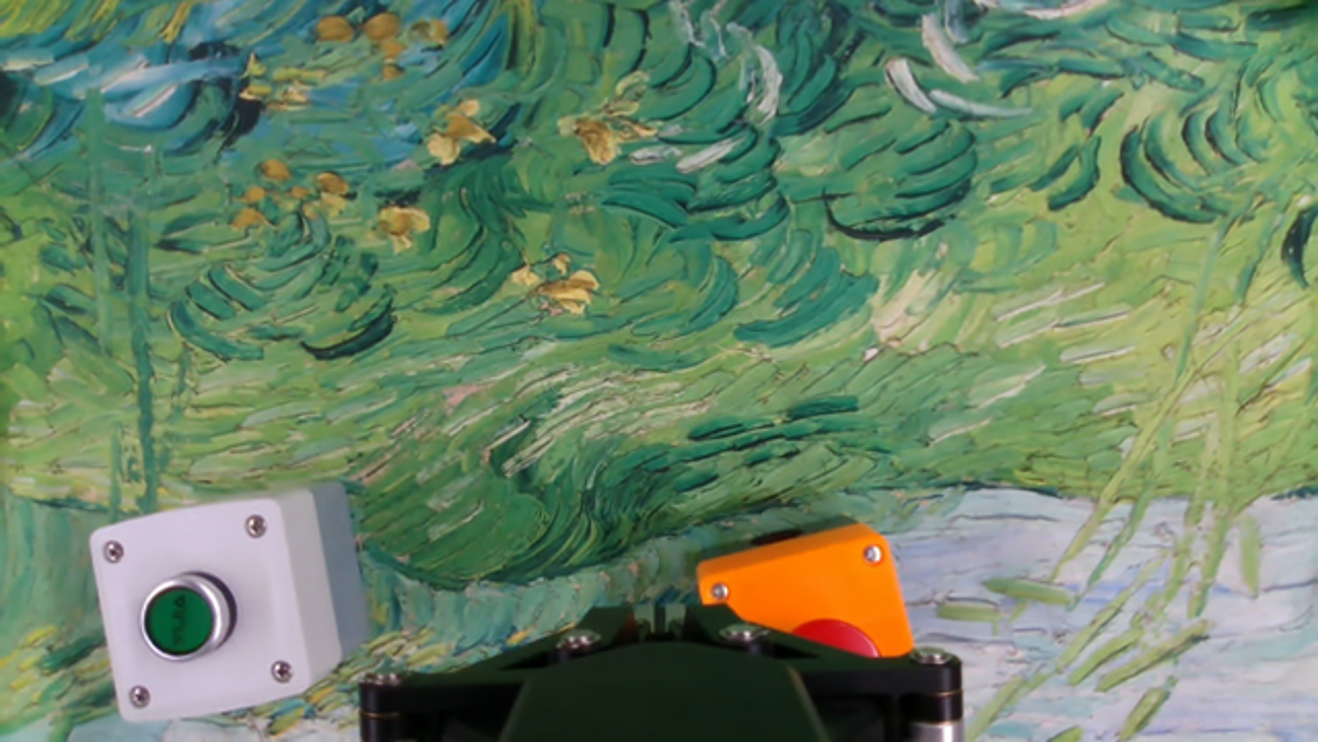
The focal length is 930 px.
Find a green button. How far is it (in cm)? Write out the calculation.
Position in the image: (180, 615)
Endpoints: (154, 645), (204, 596)
Apparent size = √((204 - 154)² + (645 - 596)²) = 70 px
Real size ≈ 2.4 cm
Depth = focal length × real size / apparent size = 930 × 2.4 / 70 = 31.9 cm
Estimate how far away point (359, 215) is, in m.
0.41
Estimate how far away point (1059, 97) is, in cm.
41.2
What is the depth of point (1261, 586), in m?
0.41
